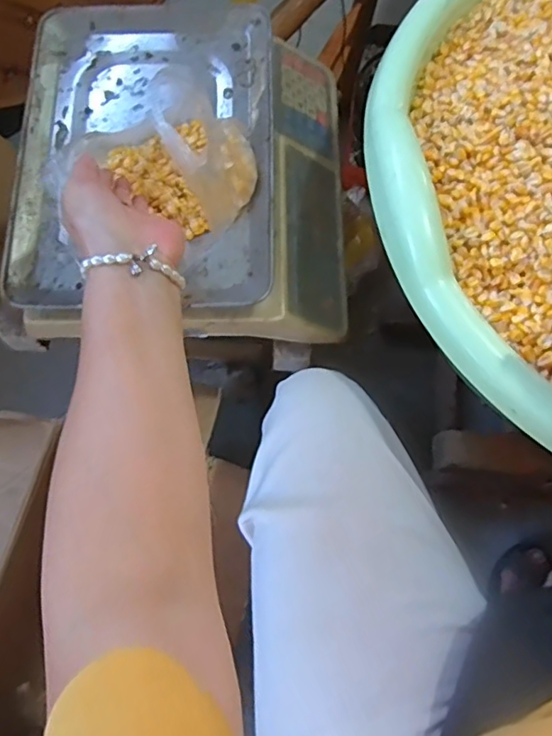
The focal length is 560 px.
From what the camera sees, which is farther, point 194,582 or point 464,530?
point 464,530

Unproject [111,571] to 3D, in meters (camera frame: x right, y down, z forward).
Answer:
(-0.076, 0.093, 0.266)

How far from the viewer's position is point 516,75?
17.93 inches

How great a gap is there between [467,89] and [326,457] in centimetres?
33.1

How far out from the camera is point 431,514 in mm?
456

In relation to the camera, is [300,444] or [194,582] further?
[300,444]

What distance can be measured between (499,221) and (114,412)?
31.5 cm

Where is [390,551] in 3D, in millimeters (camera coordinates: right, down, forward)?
(82, 131, 414)

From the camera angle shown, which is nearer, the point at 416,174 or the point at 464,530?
the point at 416,174

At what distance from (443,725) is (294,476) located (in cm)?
17.7

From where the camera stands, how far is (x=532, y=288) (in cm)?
40.8

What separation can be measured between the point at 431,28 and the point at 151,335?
385mm

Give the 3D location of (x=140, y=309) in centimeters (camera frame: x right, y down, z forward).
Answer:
(-8.1, -3.5, 33.0)

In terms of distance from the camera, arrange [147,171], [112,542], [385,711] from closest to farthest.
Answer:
[112,542] < [385,711] < [147,171]

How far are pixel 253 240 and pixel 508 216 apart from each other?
0.698 ft

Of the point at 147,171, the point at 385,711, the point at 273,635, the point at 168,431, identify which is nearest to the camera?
the point at 168,431

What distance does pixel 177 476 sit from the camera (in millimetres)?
306

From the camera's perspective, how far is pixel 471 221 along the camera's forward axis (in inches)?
16.65

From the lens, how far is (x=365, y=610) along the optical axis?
1.302 feet

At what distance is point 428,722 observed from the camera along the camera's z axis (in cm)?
37.0

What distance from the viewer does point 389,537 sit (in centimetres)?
41.8

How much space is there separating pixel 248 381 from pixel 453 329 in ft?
1.918

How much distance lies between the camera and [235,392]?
93.2 centimetres
